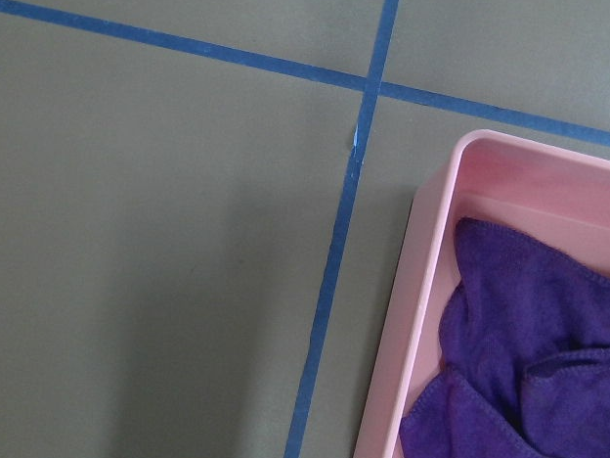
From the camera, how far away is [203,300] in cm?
31.2

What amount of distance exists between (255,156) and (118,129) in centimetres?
9.7

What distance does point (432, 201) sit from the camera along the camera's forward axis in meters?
0.24

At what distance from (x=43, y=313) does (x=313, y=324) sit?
7.30 inches

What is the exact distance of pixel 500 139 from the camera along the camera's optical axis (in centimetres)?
21.4

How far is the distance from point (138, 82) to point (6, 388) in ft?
0.75

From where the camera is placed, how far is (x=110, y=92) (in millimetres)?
316

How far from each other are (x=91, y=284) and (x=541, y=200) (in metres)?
0.31

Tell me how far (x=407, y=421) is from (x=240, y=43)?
283mm

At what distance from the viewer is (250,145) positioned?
316 mm

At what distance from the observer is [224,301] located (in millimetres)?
312

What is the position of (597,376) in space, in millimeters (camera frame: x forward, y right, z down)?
(290, 189, 95)

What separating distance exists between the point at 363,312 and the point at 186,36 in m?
0.23

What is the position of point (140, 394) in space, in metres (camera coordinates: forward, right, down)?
(0.309, -0.112, 0.113)

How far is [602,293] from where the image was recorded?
30.3 centimetres

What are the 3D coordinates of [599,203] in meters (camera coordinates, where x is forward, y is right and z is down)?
(0.272, 0.178, -0.016)

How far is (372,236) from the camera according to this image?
315 mm

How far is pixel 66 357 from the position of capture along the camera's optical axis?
30.9 cm
